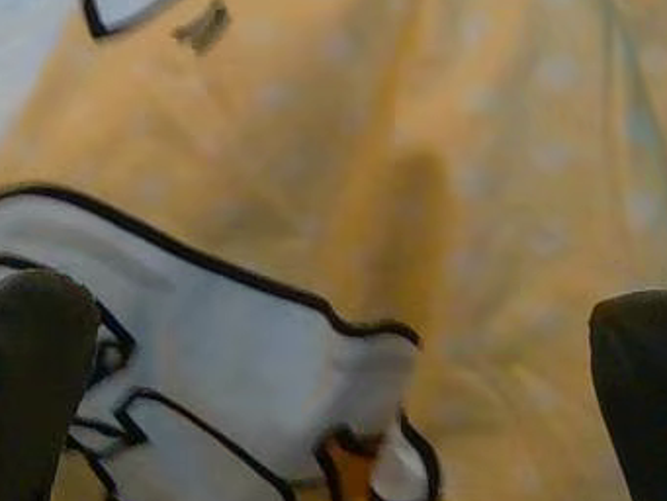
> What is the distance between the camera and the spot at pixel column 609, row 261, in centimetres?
Around 24.4 cm.
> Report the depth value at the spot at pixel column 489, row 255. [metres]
Around 0.251 m.
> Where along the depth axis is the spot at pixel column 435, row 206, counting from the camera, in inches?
Around 10.3 in.
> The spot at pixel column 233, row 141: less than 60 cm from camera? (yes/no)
Yes.
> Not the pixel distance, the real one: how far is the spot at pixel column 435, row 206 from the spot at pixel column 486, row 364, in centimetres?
Around 5.3 cm.
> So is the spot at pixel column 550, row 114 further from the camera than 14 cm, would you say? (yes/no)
Yes.
